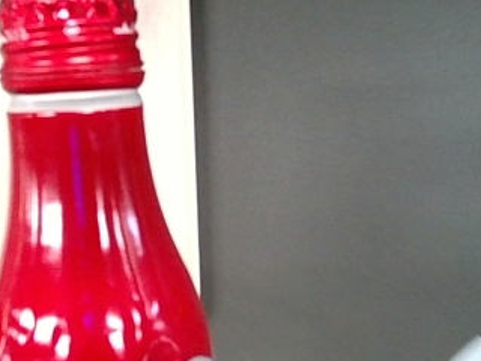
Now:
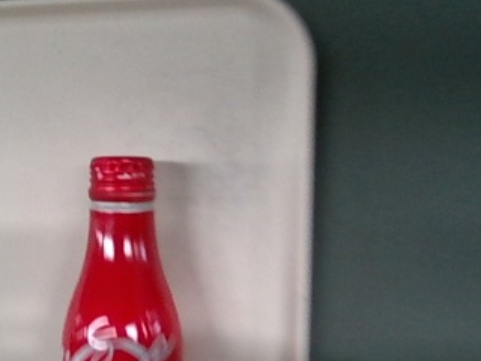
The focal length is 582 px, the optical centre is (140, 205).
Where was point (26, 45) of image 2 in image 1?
out of view
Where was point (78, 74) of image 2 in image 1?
out of view
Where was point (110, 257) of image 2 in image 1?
moved
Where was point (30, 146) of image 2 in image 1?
out of view
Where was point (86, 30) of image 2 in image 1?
out of view
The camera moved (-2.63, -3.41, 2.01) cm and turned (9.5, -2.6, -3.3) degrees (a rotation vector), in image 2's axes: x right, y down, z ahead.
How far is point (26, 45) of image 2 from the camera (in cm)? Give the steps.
Match in image 1: out of view, so can't triangulate
Estimated depth ≈ 29.9 cm
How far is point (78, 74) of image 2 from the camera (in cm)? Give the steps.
Match in image 1: out of view, so can't triangulate
Estimated depth ≈ 29.5 cm
